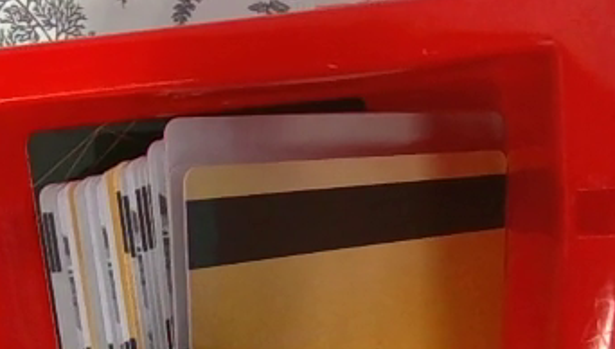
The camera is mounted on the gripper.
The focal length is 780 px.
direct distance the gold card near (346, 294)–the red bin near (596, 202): 4.5 cm.
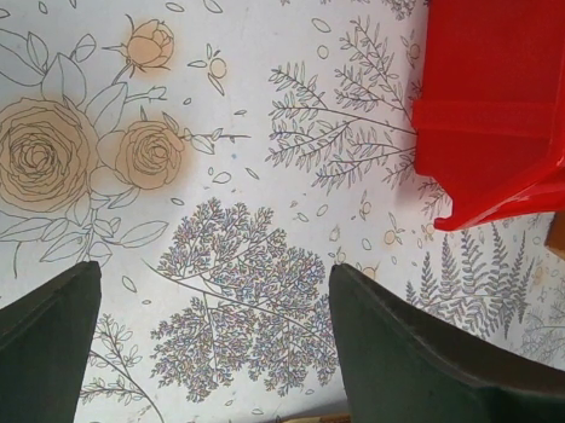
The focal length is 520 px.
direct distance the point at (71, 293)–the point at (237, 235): 11.2 cm.
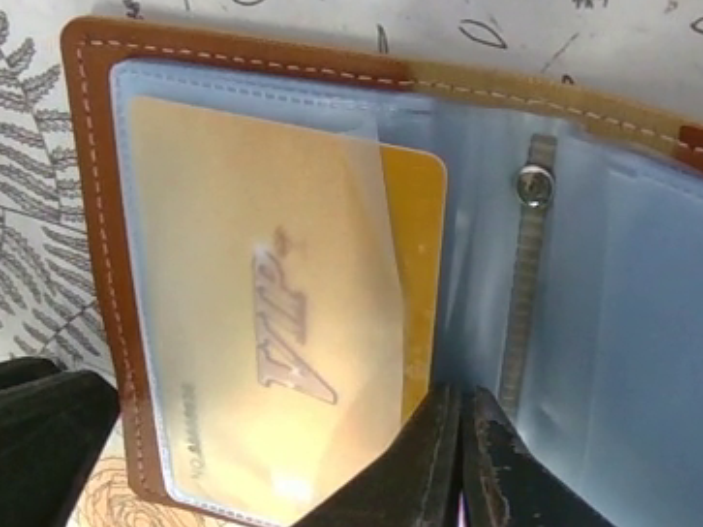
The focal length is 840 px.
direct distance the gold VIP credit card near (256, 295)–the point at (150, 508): 7.6 cm.
